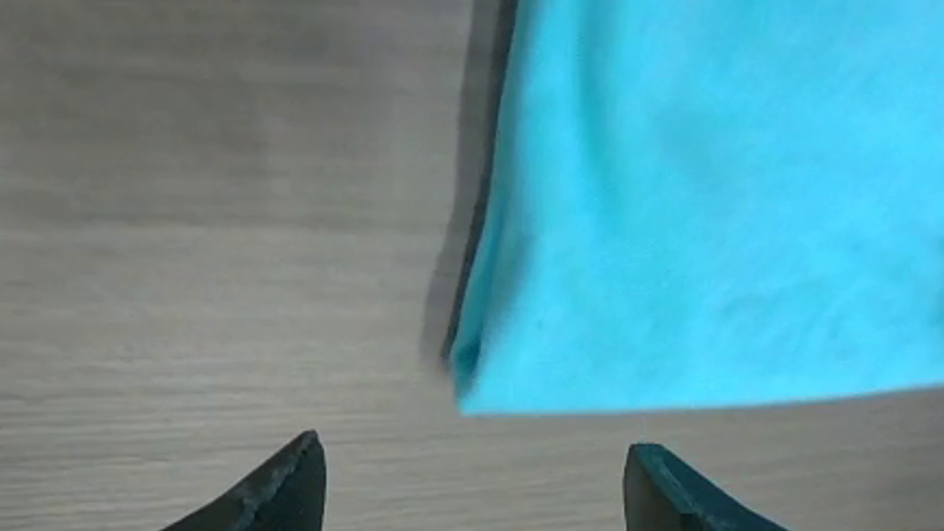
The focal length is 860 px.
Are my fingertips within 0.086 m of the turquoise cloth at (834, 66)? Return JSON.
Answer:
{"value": false}
